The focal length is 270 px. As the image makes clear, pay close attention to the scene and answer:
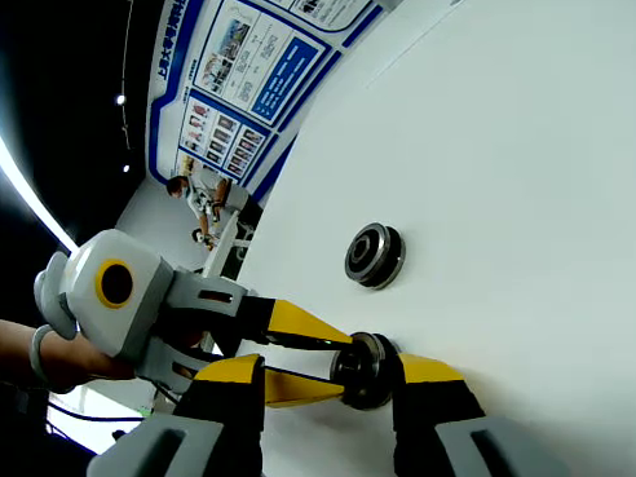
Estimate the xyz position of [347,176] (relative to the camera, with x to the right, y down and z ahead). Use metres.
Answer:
(0.035, -0.074, 0.321)

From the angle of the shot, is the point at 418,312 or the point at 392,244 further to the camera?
the point at 392,244

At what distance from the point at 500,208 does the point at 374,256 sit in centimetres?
8.0

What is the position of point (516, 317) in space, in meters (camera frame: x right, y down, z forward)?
(0.079, 0.033, 0.085)

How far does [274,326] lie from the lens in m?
0.141

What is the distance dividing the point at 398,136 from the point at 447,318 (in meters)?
0.193

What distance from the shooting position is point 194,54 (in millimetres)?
2073

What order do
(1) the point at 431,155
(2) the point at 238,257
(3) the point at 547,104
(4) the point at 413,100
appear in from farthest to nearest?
(2) the point at 238,257
(4) the point at 413,100
(1) the point at 431,155
(3) the point at 547,104

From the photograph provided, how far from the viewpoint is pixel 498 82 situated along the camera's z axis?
0.144 metres

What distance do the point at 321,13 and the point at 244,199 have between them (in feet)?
5.863

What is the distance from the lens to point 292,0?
5.016 feet

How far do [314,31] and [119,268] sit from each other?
2.361 metres

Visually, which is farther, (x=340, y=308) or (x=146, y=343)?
(x=340, y=308)

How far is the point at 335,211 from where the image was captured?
304 millimetres

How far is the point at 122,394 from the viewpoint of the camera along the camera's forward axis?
2509 millimetres

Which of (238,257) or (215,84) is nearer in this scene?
(238,257)

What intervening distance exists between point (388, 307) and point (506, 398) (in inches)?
3.71

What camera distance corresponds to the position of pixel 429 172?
0.182 meters

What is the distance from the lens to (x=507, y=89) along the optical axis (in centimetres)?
13.3

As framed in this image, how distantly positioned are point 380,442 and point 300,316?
0.083 metres

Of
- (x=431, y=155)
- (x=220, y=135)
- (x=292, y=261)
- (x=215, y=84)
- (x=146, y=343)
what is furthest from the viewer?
(x=220, y=135)

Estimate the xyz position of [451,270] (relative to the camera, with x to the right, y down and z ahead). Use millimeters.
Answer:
(69, 17, 129)

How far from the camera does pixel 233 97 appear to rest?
2505mm
